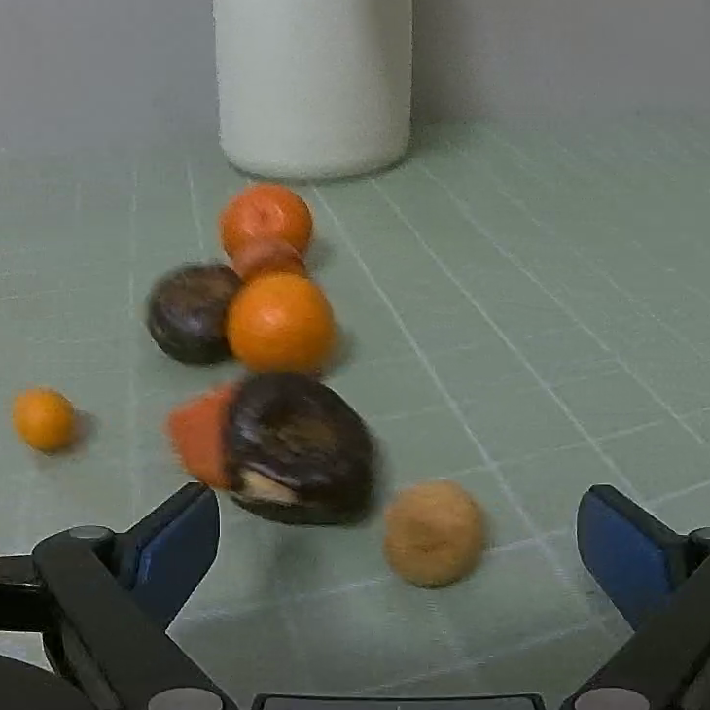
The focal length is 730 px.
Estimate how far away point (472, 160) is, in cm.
47.5
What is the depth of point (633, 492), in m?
0.206
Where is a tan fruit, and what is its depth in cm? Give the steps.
Location: (432, 533)
Endpoints: (435, 480), (435, 588)
Size in pixels = 588 - 480 = 108 px
Real size ≈ 2.7 cm
Distance = focal length * real size / size in pixels = 730 * 2.7 / 108 = 18.3 cm
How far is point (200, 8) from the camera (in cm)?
46.4
